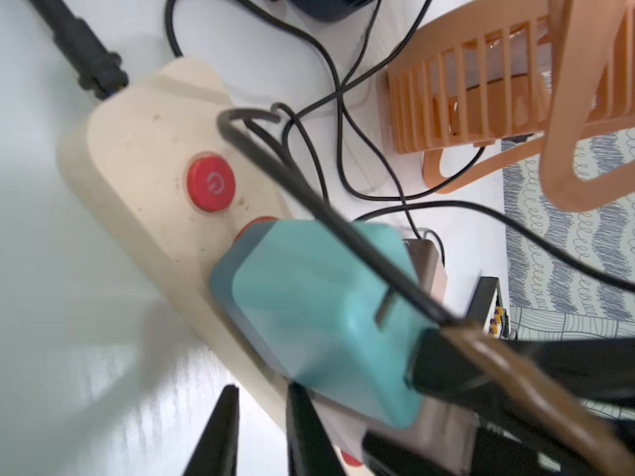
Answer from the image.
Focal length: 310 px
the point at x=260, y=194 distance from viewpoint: 98 millimeters
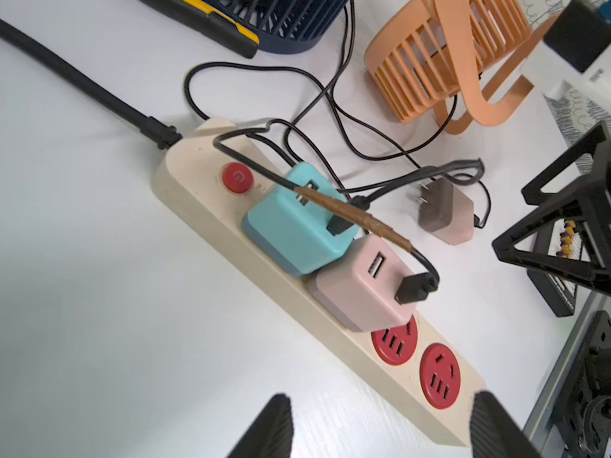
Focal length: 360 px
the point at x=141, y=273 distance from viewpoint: 197 millimeters
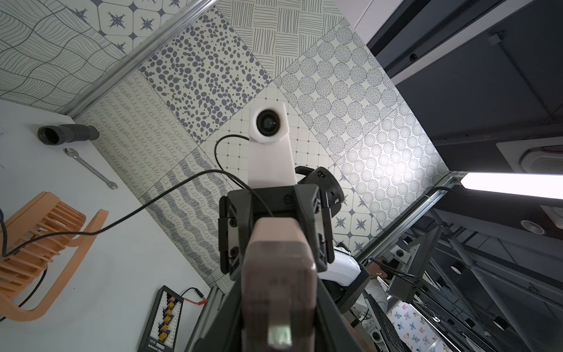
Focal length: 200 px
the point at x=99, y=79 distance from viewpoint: 650 millimeters
